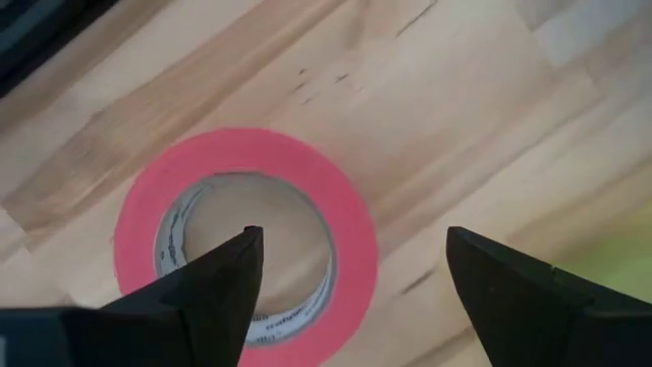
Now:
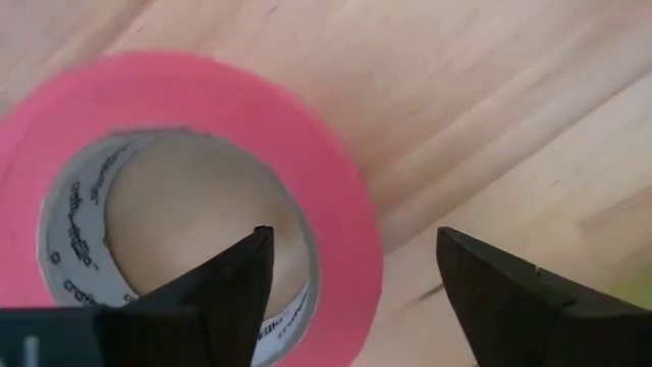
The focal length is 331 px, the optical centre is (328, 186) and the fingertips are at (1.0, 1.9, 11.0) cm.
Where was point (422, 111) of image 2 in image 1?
[404, 162]
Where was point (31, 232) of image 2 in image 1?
[150, 237]
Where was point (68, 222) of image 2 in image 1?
[170, 232]
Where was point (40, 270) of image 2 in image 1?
[153, 263]
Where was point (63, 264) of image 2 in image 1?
[164, 260]
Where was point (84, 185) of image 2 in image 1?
[182, 207]
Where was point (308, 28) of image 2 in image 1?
[331, 110]
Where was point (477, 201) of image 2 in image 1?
[441, 221]
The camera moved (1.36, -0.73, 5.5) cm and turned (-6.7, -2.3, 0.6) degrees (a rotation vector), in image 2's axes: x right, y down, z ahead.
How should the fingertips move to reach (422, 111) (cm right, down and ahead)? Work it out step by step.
Match in image 1: (404, 162)
Lens distortion: small, but the parallax is too slight for a reliable depth
Estimated depth ≈ 10.7 cm
Right of the camera = (x - centre x) · depth / focal length = (422 - 328) · 10.7 / 331 = 3.0 cm
Down from the camera = (y - centre y) · depth / focal length = (111 - 186) · 10.7 / 331 = -2.4 cm
Offset = (right, down, depth) - fingertips = (3.0, -2.4, 10.7) - (1.0, 1.9, 11.0) = (2.0, -4.3, -0.3) cm
Between the fingers? no
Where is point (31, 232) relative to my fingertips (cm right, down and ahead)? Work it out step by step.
Match in image 1: (150, 237)
Lens distortion: small
Without the rotation = (150, 237) rotated by (6.7, 2.3, -0.6) degrees = (169, 199)
Parallax in x = 169 - 31 = 138 px
Pixels from centre = 169 - 328 = -159 px
Depth = (focal length · move right - pixels from centre · move ahead) / parallax = (331 · 1.36 - (-159) · 5.5) / 138 = (450.16 - (-874.5)) / 138 = 1324.66 / 138 = 9.6 cm
Right of the camera = (x - centre x) · depth / focal length = (31 - 328) · 9.6 / 331 = -8.6 cm
Down from the camera = (y - centre y) · depth / focal length = (232 - 186) · 9.6 / 331 = 1.3 cm
Offset = (right, down, depth) - fingertips = (-8.6, 1.3, 9.6) - (1.0, 1.9, 11.0) = (-9.6, -0.6, -1.4) cm
Between the fingers? no
